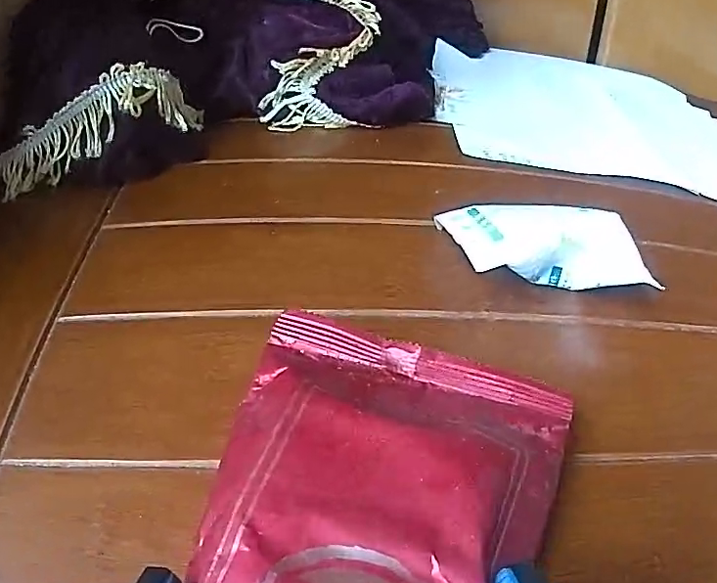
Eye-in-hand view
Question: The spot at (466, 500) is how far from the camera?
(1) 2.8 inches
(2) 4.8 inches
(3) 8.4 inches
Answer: 2

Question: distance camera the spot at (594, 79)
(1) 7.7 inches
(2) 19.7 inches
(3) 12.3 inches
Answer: 2

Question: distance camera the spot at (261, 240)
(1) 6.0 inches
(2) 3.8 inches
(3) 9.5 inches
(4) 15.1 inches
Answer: 3

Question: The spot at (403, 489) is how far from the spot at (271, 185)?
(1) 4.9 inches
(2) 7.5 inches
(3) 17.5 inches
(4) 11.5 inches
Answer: 2

